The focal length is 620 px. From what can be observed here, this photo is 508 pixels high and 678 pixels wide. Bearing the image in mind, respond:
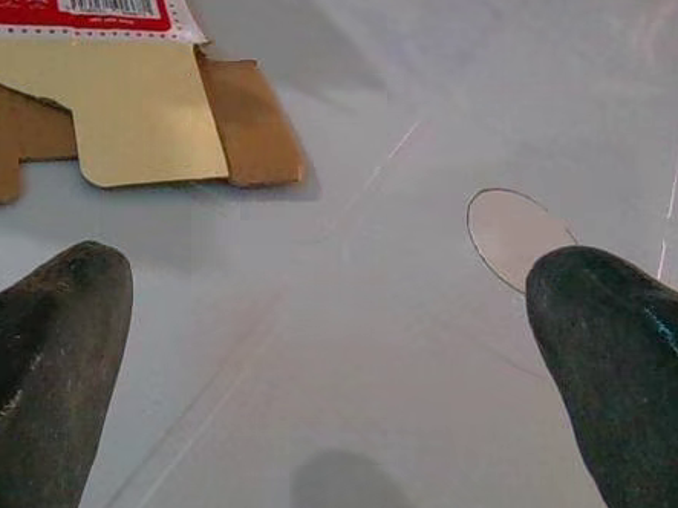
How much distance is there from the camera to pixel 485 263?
0.659ft

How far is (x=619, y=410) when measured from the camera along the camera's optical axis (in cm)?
8.0

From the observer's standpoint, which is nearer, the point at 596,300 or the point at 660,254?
the point at 596,300

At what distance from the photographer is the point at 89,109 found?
0.538 ft

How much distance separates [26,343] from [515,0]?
0.326m

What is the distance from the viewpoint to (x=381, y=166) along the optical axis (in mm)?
208

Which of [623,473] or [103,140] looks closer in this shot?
[623,473]

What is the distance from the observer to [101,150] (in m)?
0.158

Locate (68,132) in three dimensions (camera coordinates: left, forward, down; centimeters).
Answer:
(7.2, 15.9, -3.2)

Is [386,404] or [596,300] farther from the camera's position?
[386,404]

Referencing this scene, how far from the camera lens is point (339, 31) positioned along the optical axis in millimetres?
246

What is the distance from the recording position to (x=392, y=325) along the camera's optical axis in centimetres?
17.0

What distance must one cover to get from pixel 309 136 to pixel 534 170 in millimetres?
94

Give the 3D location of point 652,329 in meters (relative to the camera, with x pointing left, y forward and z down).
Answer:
(-0.036, 0.076, 0.009)

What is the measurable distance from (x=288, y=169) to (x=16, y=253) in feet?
0.264

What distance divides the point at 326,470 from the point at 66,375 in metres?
0.079

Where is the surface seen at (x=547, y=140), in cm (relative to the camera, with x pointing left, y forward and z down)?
(-8.4, 26.1, -4.7)

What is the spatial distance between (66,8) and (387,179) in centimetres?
11.3

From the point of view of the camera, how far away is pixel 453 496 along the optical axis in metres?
0.145

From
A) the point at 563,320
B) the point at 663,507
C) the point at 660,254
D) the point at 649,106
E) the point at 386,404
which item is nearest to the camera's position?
the point at 663,507

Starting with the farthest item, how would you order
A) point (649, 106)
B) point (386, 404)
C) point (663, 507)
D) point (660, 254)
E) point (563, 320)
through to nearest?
point (649, 106), point (660, 254), point (386, 404), point (563, 320), point (663, 507)

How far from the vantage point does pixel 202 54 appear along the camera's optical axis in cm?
20.1

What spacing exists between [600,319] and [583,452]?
2.1cm
